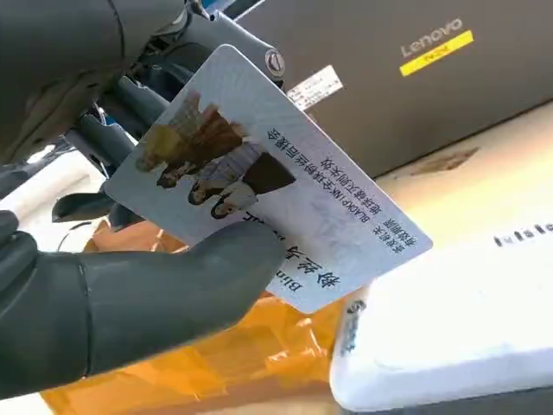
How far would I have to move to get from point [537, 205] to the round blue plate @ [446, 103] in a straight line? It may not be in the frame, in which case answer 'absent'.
absent
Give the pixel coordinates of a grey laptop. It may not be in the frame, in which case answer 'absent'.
[444, 79]
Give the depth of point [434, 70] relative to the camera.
384 millimetres
